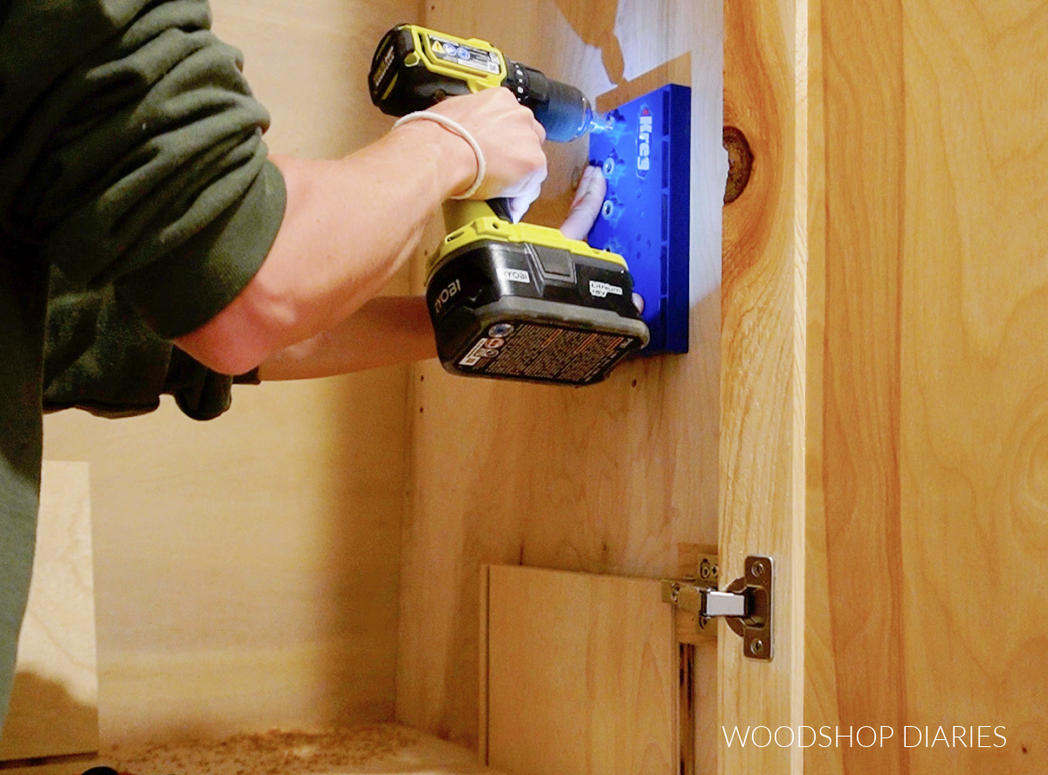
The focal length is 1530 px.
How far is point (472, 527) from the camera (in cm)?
122.3
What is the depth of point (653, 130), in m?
0.993
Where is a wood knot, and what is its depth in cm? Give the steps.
Location: (737, 163)
Edge pixels: (733, 202), (737, 128)
Span in the image = sqrt((737 - 733)^2 + (202 - 128)^2) = 74 px
Physical span ≈ 3.9 cm
Distance from the camera = focal length * physical span / span in the image = 1530 * 3.9 / 74 = 80.6 cm
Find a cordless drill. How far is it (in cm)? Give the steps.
Location: (499, 257)
Edge pixels: (434, 31), (566, 383)
Span in the image = sqrt((566 - 434)^2 + (383 - 31)^2) = 376 px
Physical span ≈ 22.5 cm
Distance from the camera = focal length * physical span / span in the image = 1530 * 22.5 / 376 = 91.6 cm
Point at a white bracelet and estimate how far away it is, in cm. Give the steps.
Location: (460, 134)
Edge pixels: (424, 110), (483, 182)
Span in the image = sqrt((483 - 424)^2 + (182 - 110)^2) = 93 px
Physical span ≈ 5.2 cm
Distance from the camera = focal length * physical span / span in the image = 1530 * 5.2 / 93 = 85.5 cm
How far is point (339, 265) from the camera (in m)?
0.747
